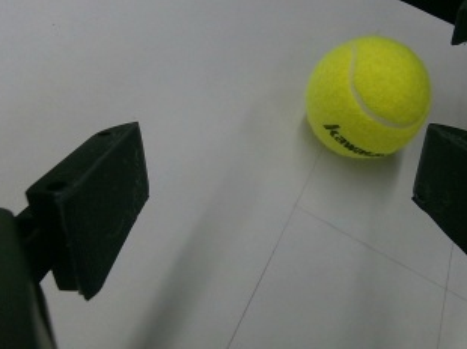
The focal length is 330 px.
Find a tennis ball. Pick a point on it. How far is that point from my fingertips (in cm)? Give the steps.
Where the fingertips would meet: at (274, 154), depth ≈ 10.8 cm
Tennis ball: at (368, 97), depth ≈ 15.5 cm
Ahead = object depth - fingertip depth = 15.5 - 10.8 = 4.7 cm
Right of the fingertips ≈ 4.7 cm
Down from the fingertips ≈ -2.9 cm
Total distance = sqrt(ahead^2 + right^2 + down^2) = sqrt(4.7^2 + 4.7^2 + (-2.9)^2) = 7.3 cm
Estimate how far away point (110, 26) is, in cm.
21.7
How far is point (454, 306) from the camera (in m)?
0.171
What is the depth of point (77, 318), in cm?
13.4
